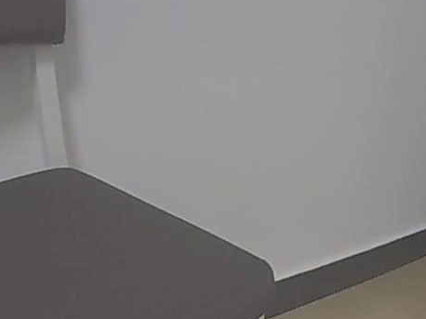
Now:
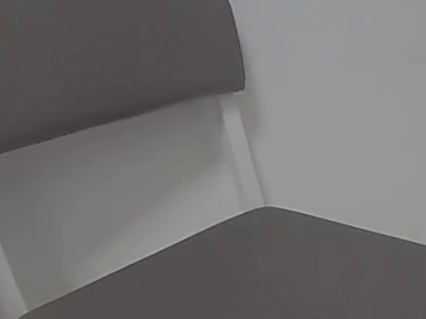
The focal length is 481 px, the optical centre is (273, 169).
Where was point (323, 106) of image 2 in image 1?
[148, 74]
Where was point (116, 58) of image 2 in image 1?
out of view
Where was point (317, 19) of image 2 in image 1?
out of view
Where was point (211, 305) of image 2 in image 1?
out of view
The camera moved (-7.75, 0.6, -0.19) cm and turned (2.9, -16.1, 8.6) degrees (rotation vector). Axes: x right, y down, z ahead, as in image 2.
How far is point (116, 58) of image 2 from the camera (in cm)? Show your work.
In image 1: out of view, so can't triangulate
Estimated depth ≈ 51.4 cm
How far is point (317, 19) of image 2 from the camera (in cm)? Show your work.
In image 1: out of view, so can't triangulate
Estimated depth ≈ 69.2 cm
